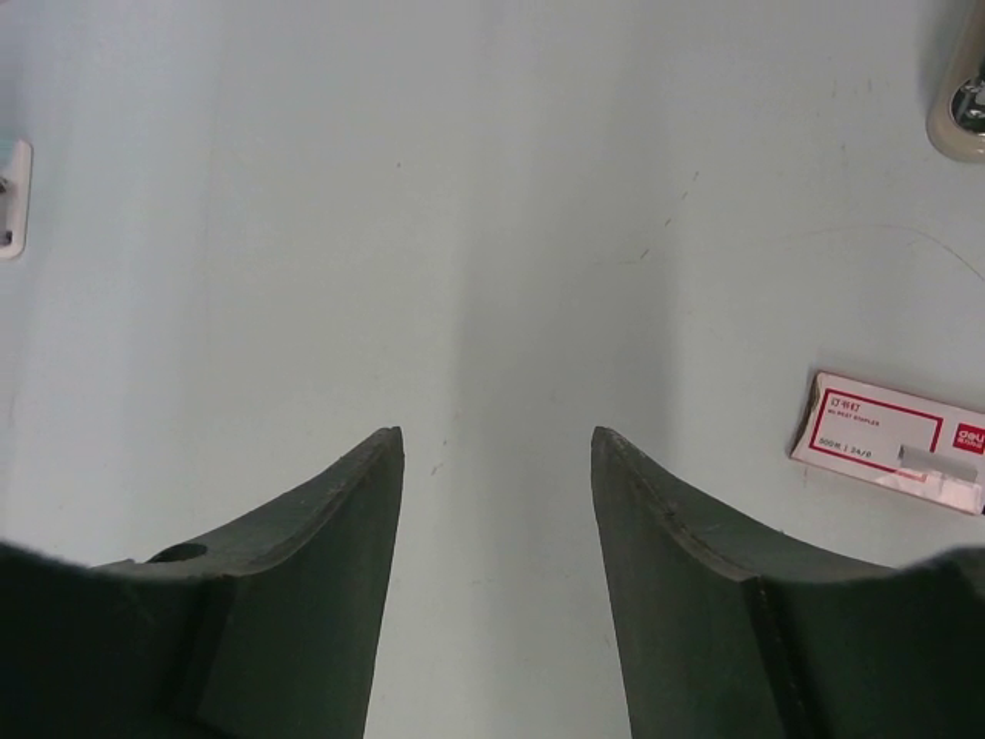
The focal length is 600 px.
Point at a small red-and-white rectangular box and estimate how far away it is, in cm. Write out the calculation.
Location: (894, 439)
Edges: (885, 486), (913, 396)
Size in the image = sqrt((913 - 885)^2 + (486 - 396)^2) = 94 px
Actual size ≈ 3.9 cm
Depth = focal length * actual size / size in the image = 600 * 3.9 / 94 = 24.9 cm
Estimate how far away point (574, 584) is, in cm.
28.5
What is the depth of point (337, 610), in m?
0.090
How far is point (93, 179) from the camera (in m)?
0.488
